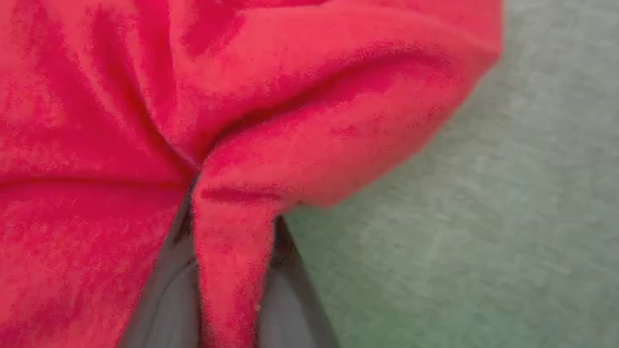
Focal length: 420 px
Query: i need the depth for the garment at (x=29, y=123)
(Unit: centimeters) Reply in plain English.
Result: In camera coordinates, the garment at (x=29, y=123) has a depth of 9.0 centimeters.
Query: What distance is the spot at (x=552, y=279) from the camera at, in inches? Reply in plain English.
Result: The estimated depth of the spot at (x=552, y=279) from the camera is 4.2 inches.
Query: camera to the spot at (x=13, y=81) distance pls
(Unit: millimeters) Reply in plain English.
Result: The distance from the camera to the spot at (x=13, y=81) is 87 millimeters.
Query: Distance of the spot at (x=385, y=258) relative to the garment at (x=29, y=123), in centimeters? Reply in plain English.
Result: The garment at (x=29, y=123) and the spot at (x=385, y=258) sit about 9.3 centimeters from each other.
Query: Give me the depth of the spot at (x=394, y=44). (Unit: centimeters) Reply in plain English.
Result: The depth of the spot at (x=394, y=44) is 8.3 centimeters.
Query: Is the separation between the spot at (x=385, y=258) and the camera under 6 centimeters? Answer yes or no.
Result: no
